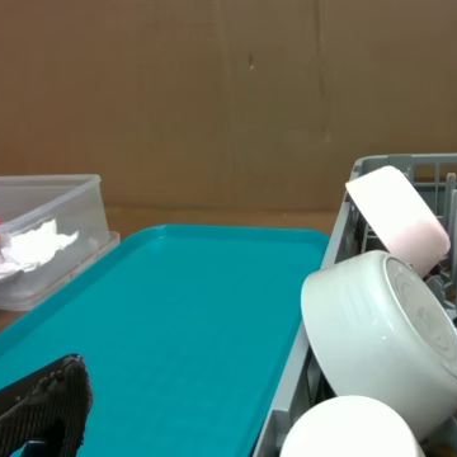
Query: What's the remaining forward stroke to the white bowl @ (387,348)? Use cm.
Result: 8.7
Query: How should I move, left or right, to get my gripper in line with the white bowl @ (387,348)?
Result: right
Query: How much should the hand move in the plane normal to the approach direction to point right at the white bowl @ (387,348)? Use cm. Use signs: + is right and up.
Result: 5.0, -6.6
